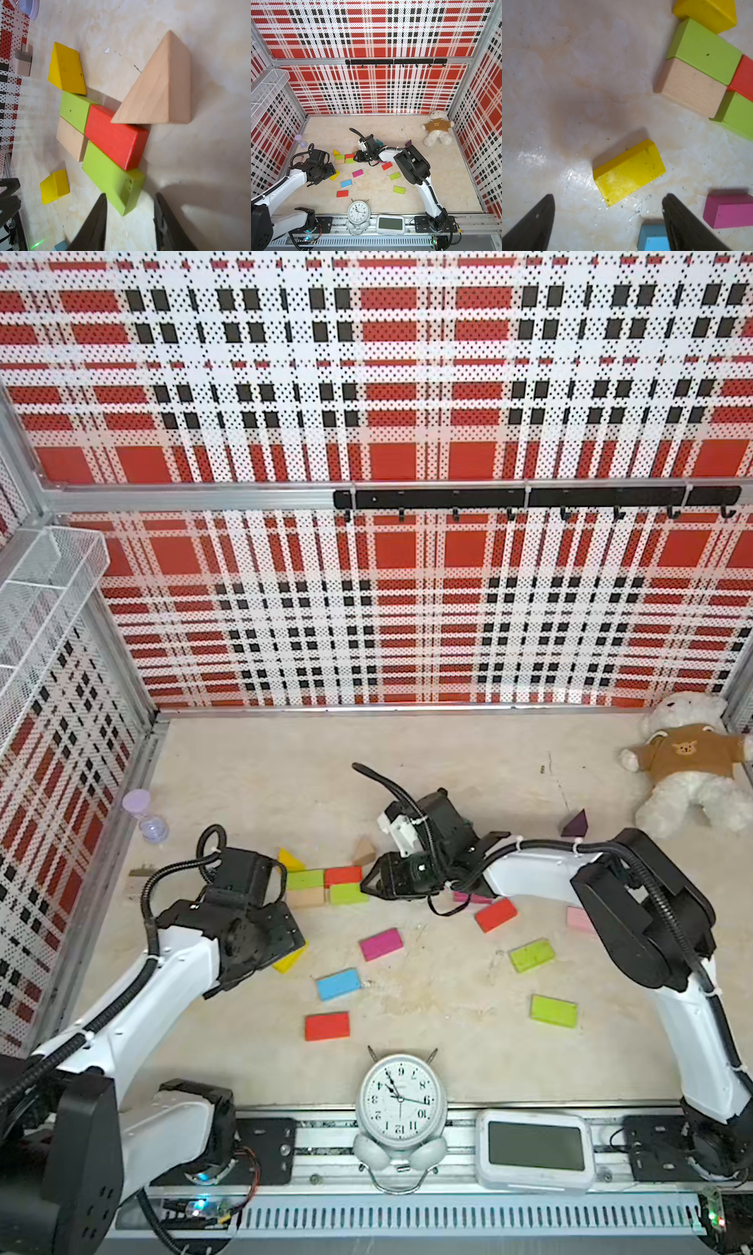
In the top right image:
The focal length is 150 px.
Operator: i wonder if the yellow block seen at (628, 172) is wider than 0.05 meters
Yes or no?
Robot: no
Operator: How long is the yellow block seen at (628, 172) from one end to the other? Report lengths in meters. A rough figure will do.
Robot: 0.06
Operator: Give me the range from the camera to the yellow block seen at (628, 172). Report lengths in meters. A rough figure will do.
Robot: 0.13
